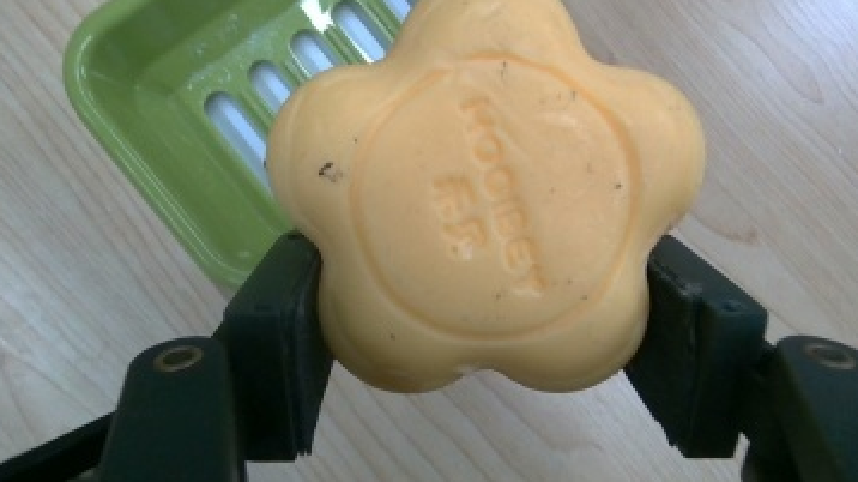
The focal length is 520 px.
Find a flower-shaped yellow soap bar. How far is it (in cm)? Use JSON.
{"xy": [487, 161], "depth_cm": 6.6}
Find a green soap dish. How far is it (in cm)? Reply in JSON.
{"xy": [190, 56], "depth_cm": 15.8}
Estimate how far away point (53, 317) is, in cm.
16.6
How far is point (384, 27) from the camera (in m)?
0.16
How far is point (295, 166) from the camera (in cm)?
6.9
